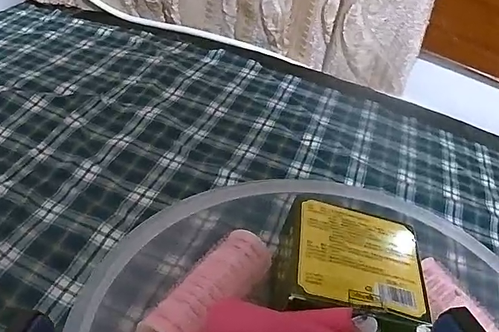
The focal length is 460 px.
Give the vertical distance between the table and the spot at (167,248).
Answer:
2.0 centimetres
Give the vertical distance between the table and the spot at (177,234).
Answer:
2.3 centimetres
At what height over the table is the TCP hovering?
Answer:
6.7 centimetres
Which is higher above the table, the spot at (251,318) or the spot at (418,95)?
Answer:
the spot at (251,318)
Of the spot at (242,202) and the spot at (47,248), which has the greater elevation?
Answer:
the spot at (242,202)
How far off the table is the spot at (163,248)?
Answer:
2.2 centimetres
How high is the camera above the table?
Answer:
17.3 centimetres
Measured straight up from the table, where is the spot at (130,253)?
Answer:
2.9 centimetres
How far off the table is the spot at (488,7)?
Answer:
11.9 centimetres
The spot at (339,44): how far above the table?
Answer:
3.4 centimetres
